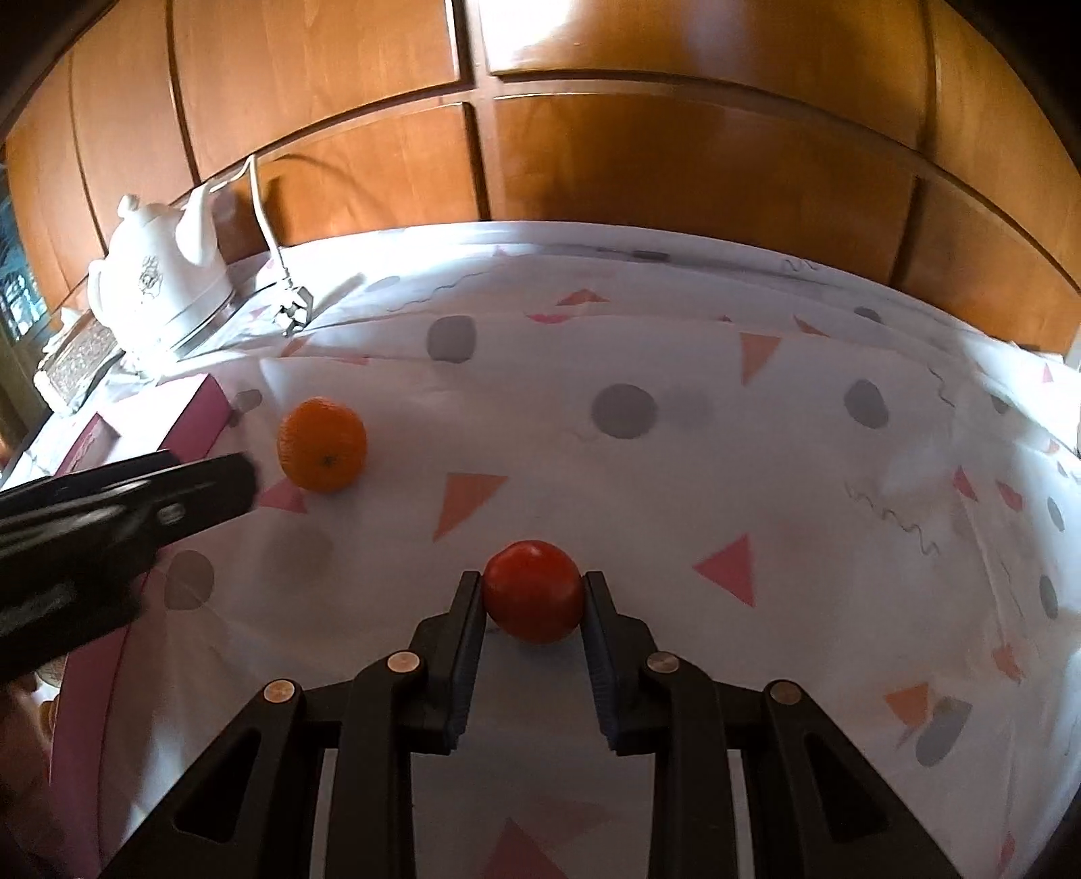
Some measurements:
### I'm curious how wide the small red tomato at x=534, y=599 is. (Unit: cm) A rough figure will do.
3 cm

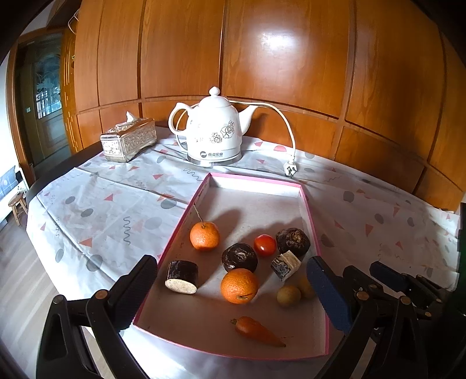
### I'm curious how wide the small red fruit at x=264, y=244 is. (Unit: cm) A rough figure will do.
3 cm

